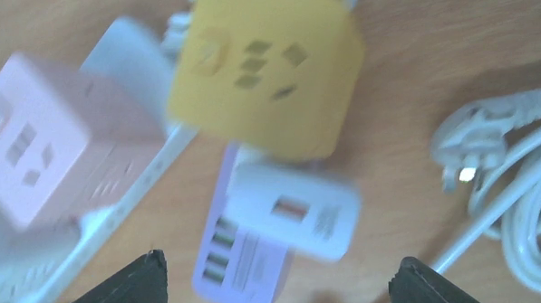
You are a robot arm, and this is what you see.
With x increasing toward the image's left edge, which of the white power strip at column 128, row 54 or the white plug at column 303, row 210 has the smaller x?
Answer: the white plug
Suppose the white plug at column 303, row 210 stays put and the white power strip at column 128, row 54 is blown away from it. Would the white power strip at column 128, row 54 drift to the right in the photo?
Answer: no
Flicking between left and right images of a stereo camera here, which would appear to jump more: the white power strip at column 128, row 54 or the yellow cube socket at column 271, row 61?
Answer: the yellow cube socket
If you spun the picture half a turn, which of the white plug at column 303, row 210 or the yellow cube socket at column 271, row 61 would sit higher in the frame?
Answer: the white plug
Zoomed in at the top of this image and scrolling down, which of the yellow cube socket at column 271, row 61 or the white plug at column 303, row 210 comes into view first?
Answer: the yellow cube socket
